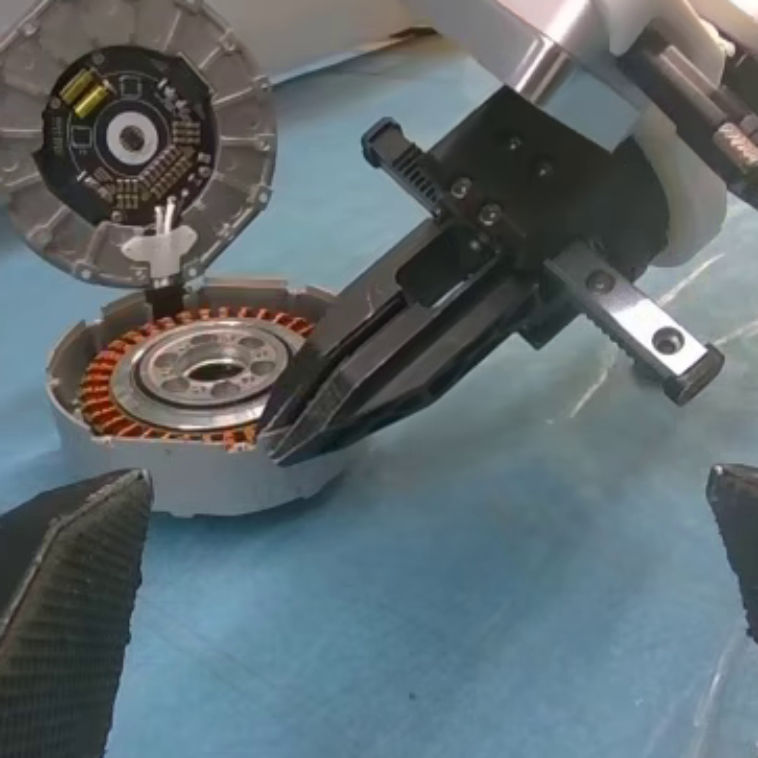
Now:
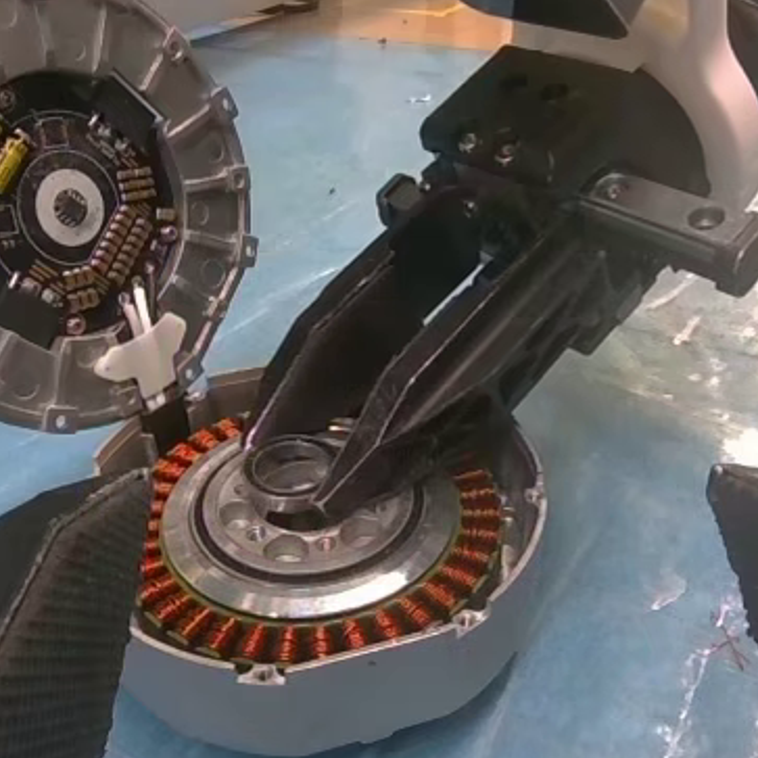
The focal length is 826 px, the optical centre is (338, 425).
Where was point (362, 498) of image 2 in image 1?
moved
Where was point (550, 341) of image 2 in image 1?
moved
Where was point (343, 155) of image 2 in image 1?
hidden
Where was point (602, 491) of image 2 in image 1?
out of view
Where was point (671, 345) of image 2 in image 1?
out of view
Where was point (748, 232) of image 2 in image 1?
moved
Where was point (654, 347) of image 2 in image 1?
out of view
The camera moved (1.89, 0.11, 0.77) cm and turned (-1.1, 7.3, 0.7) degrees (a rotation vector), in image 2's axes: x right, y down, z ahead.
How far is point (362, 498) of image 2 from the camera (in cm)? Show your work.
Match in image 1: it moved, so can't triangulate
Estimated depth ≈ 15.8 cm
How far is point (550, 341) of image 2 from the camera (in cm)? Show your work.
Match in image 1: it moved, so can't triangulate
Estimated depth ≈ 17.0 cm
